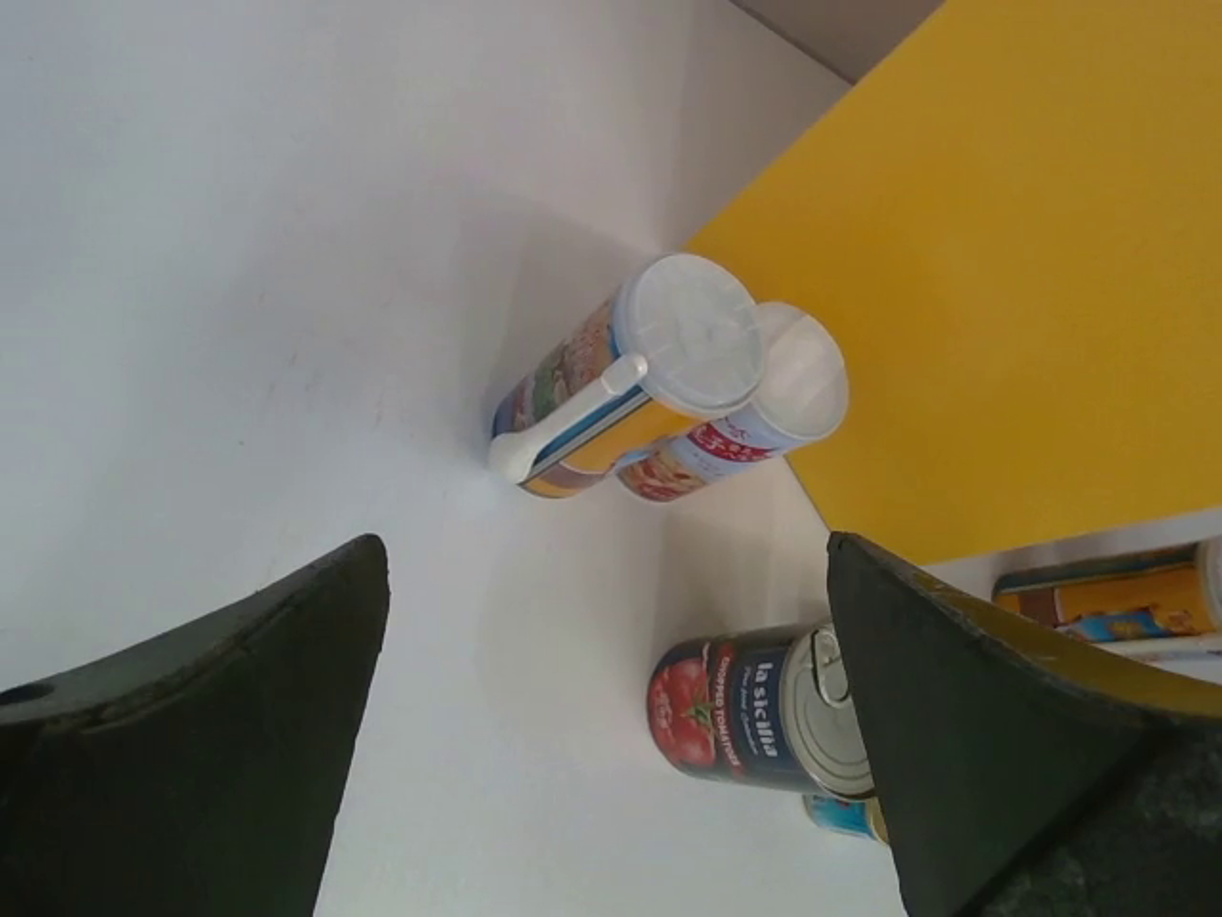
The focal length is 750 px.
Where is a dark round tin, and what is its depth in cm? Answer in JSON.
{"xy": [749, 707], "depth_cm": 31.3}
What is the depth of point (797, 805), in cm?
41.1
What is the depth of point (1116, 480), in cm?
33.6
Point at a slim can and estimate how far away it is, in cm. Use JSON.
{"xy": [799, 402], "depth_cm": 32.7}
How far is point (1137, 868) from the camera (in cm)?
6.3
